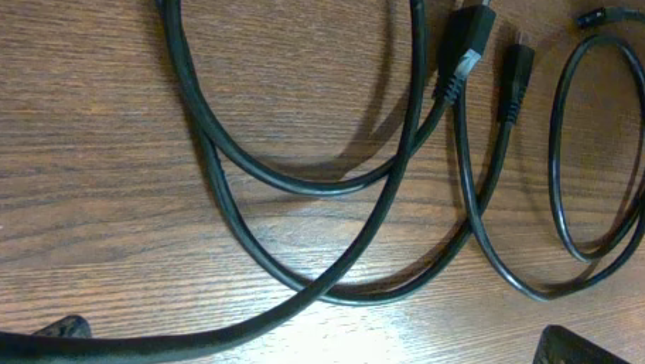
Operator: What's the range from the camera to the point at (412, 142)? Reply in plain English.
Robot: The range from the camera to the point at (412, 142) is 19.6 cm.
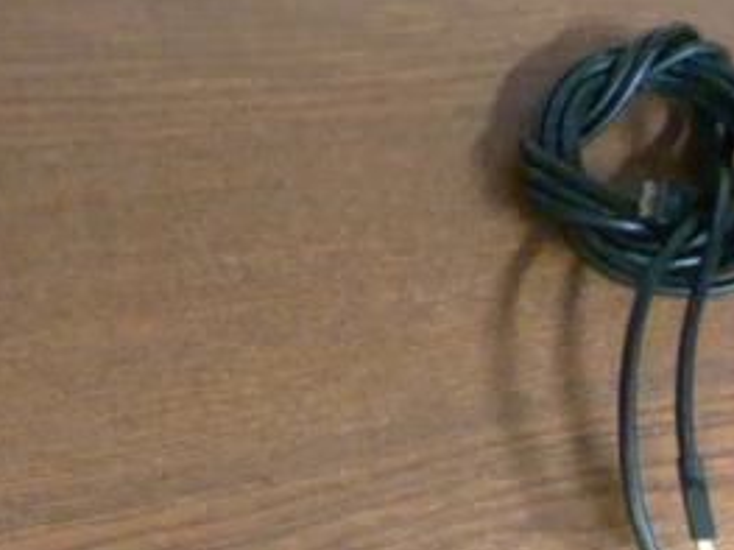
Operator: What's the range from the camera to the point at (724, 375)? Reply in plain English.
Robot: The range from the camera to the point at (724, 375) is 34.5 cm.
